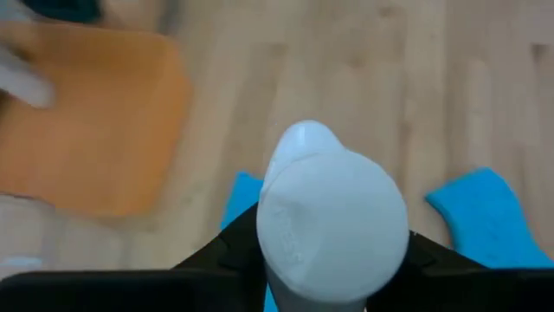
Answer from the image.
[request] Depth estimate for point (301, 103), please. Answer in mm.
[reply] 328 millimetres
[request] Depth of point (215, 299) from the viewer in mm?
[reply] 44 millimetres
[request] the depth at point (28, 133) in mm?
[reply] 337 millimetres
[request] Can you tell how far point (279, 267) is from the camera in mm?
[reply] 60 millimetres
